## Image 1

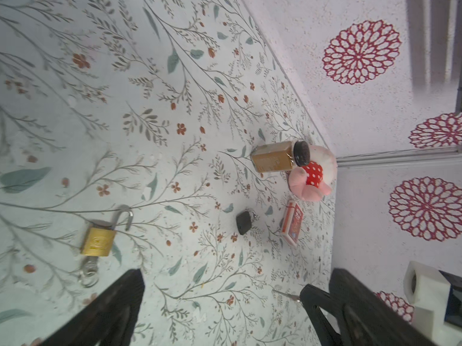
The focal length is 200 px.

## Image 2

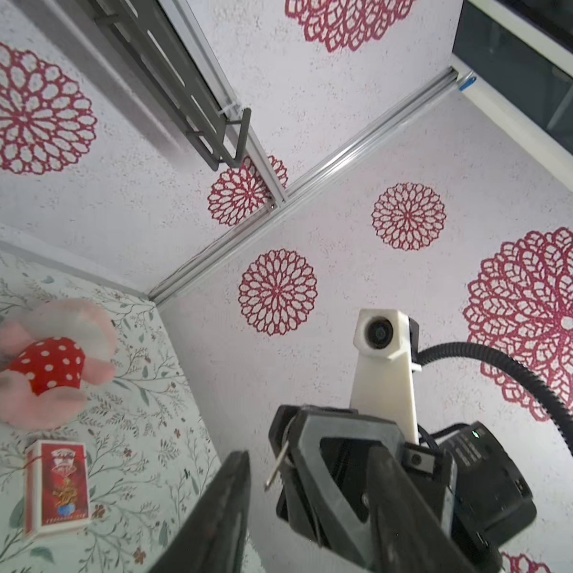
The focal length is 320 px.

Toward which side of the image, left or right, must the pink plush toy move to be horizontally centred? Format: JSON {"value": "right"}
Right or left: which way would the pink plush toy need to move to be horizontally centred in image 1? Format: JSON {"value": "left"}
